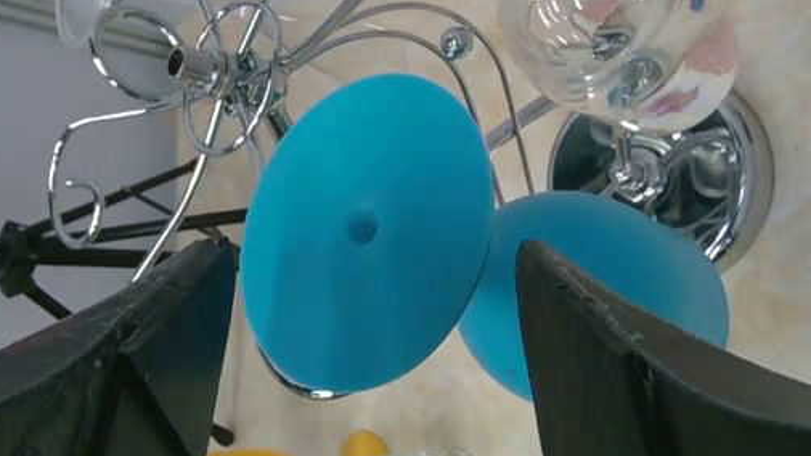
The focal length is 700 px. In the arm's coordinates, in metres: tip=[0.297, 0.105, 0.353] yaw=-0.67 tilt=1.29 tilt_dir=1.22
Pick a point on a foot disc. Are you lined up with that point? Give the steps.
Foot disc: at (365, 223)
Where the gripper would land, going straight down: (394, 254)
Error right in the image: about -0.012 m
Error up in the image: about 0.008 m
Image right, in the arm's axes = (cos(yaw), sin(yaw)) = (cos(-0.67), sin(-0.67)) = (0.784, -0.621)
Image up, in the arm's axes = (-sin(yaw), cos(yaw)) = (0.621, 0.784)
Move = error right * image right + error up * image up = -0.012 * (0.784, -0.621) + 0.008 * (0.621, 0.784) = (-0.004, 0.014) m
Goal = tip + move = (0.297, 0.105) + (-0.004, 0.014) = (0.293, 0.119) m
Length of the move = sqrt((-0.004)^2 + 0.014^2) = 0.015 m
Lined up (within 0.02 m)? 0.015 < 0.02, so yes
